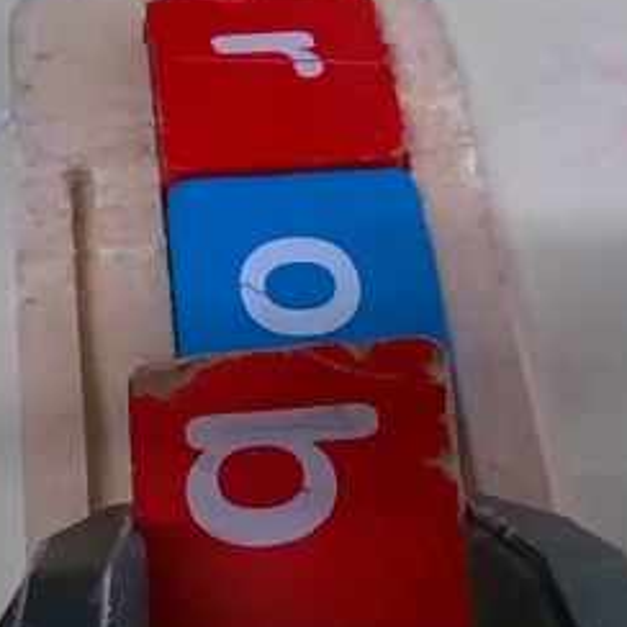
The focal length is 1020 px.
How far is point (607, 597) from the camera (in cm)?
7.3
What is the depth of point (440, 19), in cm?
14.1
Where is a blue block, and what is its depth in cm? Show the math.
Location: (304, 255)
Opposite edges: (171, 264), (433, 258)
Apparent size = √((433 − 171)² + (264 − 258)²) = 262 px
Actual size ≈ 3.1 cm
Depth = focal length × actual size / apparent size = 1020 × 3.1 / 262 = 12.1 cm
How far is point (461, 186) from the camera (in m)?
0.128
